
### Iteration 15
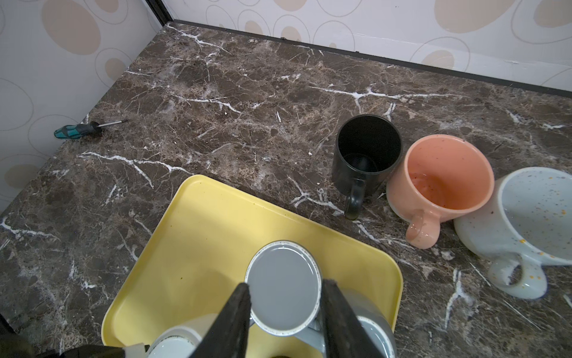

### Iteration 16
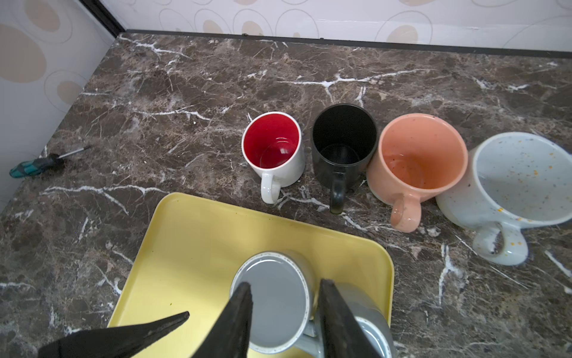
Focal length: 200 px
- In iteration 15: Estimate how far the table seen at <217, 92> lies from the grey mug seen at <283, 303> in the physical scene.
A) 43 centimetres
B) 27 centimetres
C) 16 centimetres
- A) 43 centimetres
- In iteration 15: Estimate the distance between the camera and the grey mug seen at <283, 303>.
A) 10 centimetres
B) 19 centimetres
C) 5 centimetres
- B) 19 centimetres
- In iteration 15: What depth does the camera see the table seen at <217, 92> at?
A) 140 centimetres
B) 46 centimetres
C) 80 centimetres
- B) 46 centimetres
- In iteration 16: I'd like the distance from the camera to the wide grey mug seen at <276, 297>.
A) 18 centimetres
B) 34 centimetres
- A) 18 centimetres
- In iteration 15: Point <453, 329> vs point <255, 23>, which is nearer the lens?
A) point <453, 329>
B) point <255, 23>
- A) point <453, 329>
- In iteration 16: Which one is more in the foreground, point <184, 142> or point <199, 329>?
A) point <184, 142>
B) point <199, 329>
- B) point <199, 329>
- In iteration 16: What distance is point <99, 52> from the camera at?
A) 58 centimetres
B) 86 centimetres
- A) 58 centimetres
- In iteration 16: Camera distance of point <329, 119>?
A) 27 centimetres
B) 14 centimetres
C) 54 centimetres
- A) 27 centimetres
